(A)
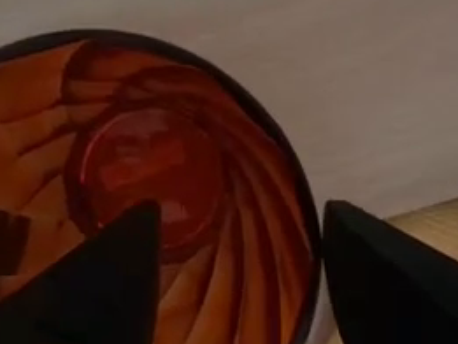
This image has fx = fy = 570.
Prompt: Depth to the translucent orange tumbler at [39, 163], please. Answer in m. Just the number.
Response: 0.123

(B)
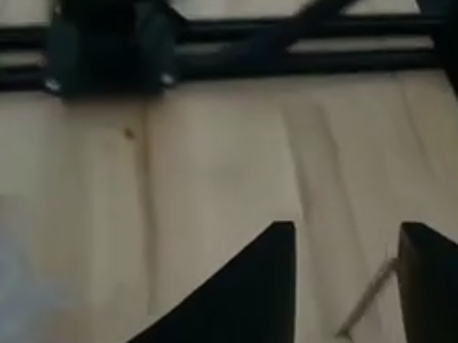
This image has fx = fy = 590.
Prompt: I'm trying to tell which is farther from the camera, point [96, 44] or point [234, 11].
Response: point [234, 11]

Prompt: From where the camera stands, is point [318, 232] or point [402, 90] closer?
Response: point [318, 232]

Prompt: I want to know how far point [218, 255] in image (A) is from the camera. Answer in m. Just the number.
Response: 0.126

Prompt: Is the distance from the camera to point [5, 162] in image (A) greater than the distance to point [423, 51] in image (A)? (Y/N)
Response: N

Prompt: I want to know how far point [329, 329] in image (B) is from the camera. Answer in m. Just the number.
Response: 0.483

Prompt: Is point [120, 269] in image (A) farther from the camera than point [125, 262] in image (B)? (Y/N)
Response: N

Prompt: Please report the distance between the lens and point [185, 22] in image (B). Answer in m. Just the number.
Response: 0.637

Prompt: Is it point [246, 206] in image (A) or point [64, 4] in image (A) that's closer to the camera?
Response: point [246, 206] in image (A)

